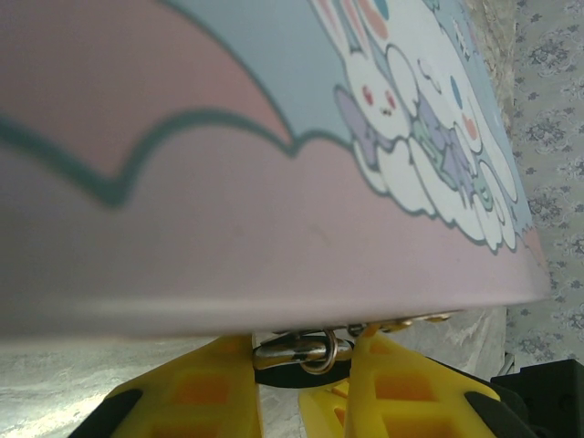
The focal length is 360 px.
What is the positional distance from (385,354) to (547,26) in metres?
0.653

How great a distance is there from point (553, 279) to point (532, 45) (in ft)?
1.164

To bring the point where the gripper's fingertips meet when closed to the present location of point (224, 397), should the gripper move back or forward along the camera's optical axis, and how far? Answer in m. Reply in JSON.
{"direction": "back", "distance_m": 0.029}

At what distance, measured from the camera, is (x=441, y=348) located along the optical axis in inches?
13.84

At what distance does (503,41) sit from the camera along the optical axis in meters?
0.443

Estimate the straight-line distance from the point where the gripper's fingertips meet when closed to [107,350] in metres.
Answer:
0.070

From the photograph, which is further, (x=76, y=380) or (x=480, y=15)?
(x=480, y=15)

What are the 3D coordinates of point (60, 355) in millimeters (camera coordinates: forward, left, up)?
(110, 71, -42)

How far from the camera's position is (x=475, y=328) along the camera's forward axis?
439mm

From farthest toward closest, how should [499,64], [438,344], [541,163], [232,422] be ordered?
[541,163] > [499,64] > [438,344] > [232,422]

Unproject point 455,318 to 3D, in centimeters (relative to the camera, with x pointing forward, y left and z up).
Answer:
(37.8, -17.6, -10.5)

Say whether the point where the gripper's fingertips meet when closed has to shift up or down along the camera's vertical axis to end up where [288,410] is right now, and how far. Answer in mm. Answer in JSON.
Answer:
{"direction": "down", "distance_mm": 67}

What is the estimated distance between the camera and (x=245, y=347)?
80mm

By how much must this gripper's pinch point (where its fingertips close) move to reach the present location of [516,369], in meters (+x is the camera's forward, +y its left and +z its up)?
(0.471, -0.359, -0.204)

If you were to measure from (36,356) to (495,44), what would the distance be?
1.687 feet

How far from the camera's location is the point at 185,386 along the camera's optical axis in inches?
2.70

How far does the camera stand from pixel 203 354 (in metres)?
0.078

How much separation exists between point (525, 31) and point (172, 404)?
2.266ft

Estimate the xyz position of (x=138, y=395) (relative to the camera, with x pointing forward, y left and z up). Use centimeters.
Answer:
(6.2, 2.7, -3.1)

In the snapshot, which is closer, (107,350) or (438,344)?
(107,350)

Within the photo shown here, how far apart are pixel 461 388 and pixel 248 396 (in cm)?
3.8

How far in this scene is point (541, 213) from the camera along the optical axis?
53.7 cm

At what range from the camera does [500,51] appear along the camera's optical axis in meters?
0.436

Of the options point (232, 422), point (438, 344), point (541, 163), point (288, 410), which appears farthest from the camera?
point (541, 163)

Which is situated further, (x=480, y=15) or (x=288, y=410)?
(x=480, y=15)

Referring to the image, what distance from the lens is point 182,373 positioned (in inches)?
2.76
